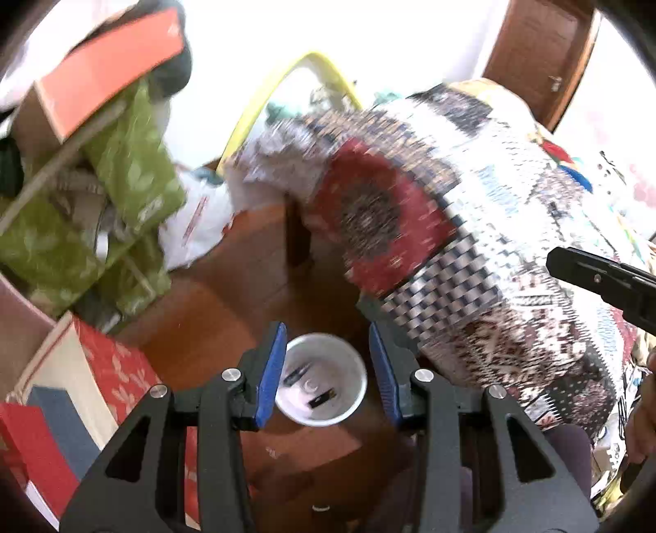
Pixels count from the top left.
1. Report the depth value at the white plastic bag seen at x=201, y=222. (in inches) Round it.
27 inches
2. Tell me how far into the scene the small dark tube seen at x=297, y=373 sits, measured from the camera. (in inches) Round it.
23 inches
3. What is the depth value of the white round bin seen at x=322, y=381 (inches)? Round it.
23 inches
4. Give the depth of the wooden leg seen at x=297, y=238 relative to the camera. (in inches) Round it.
26 inches
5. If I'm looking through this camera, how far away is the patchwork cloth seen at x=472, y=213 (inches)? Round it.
12 inches
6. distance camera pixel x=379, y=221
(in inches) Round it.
13 inches
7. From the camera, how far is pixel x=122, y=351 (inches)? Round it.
17 inches
